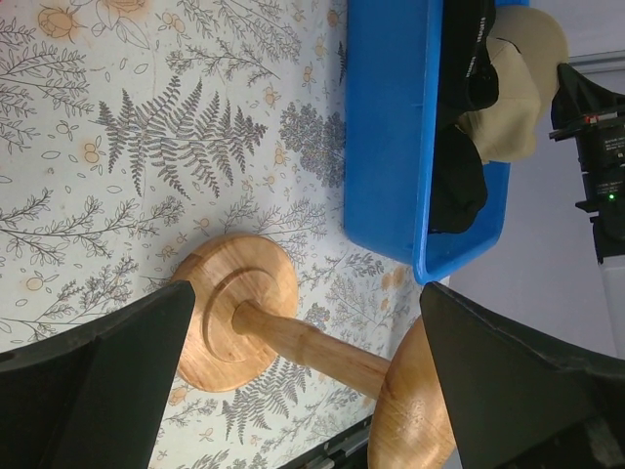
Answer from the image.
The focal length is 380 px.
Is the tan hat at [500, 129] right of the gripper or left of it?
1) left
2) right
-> 2
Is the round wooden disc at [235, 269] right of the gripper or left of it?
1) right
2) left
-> 2
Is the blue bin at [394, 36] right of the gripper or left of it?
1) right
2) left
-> 1
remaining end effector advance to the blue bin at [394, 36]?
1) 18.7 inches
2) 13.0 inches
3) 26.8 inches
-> 2
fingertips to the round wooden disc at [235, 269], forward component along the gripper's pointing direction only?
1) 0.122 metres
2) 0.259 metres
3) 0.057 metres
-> 1
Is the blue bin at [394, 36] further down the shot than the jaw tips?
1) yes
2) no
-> 2
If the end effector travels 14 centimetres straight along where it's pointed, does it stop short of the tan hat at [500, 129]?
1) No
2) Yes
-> 2
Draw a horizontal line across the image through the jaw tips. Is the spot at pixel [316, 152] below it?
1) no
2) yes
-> 1
